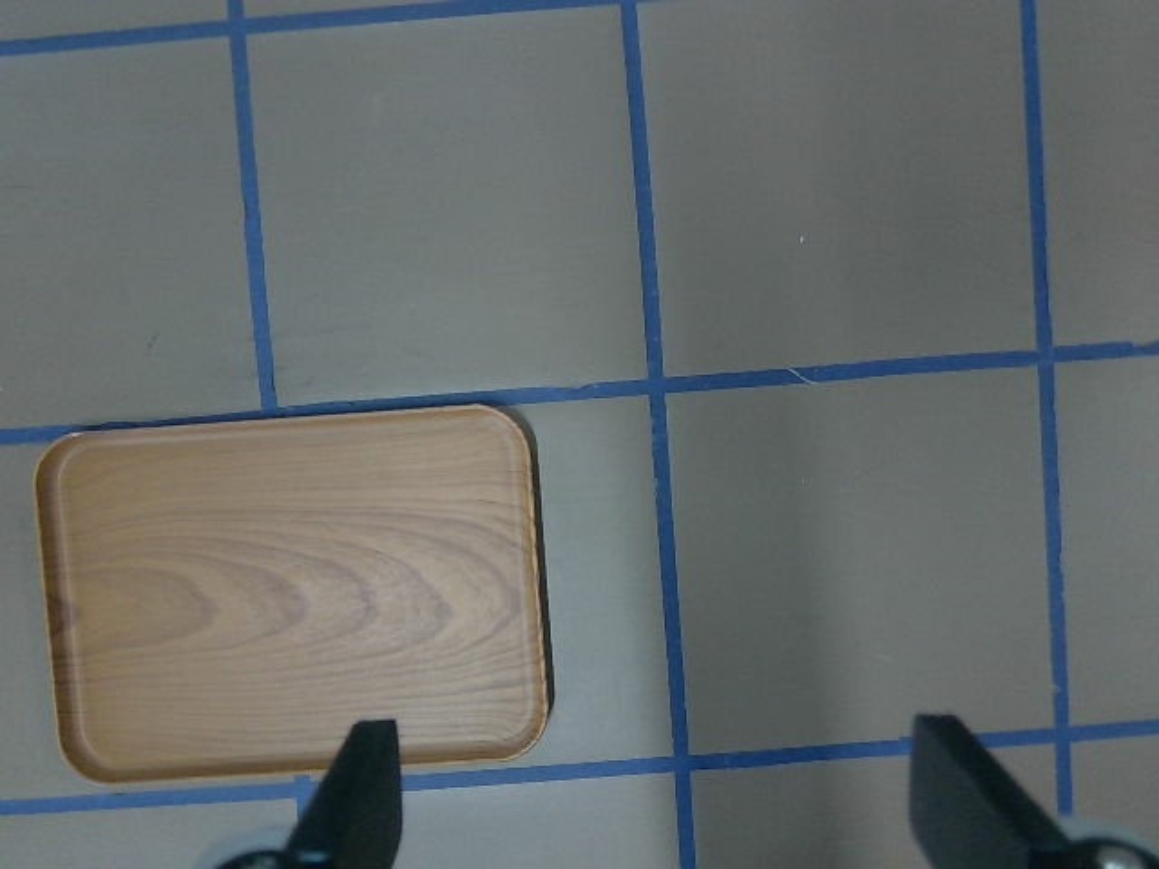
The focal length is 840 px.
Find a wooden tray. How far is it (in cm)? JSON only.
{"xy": [267, 583], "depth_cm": 53.2}
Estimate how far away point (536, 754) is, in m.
0.54
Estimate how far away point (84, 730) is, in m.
0.54
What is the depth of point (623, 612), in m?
0.53
